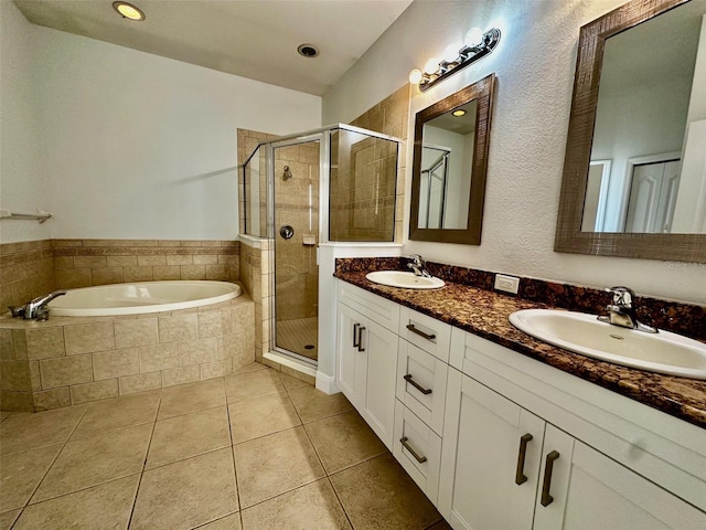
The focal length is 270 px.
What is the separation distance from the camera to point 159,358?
191 cm

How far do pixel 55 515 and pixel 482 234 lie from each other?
217cm

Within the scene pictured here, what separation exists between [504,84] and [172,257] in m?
3.03

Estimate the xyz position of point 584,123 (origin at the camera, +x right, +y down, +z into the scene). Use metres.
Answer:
(0.85, -0.52, 1.00)

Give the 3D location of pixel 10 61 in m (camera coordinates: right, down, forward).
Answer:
(-2.40, -1.43, 1.92)

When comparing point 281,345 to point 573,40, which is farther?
point 281,345

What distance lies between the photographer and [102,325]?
1757mm

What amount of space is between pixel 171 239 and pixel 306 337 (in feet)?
5.54

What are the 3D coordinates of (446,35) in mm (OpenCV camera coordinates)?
(538, -1320, 1581)

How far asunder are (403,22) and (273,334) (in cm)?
252

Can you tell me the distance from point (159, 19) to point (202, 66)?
2.08ft

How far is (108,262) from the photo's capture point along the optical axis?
8.34 feet

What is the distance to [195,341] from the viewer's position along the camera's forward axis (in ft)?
6.59

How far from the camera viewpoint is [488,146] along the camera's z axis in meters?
1.36

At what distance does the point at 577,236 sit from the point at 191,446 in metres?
2.02

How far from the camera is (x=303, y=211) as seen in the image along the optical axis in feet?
8.64

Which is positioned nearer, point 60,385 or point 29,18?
point 60,385

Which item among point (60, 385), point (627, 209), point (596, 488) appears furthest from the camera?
point (60, 385)

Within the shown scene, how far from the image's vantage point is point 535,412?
2.24 feet

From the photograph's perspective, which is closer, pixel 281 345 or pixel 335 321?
pixel 335 321

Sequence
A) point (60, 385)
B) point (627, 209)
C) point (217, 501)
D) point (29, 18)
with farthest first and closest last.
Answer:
1. point (29, 18)
2. point (60, 385)
3. point (217, 501)
4. point (627, 209)

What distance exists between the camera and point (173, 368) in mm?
1952

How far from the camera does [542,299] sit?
1.13m
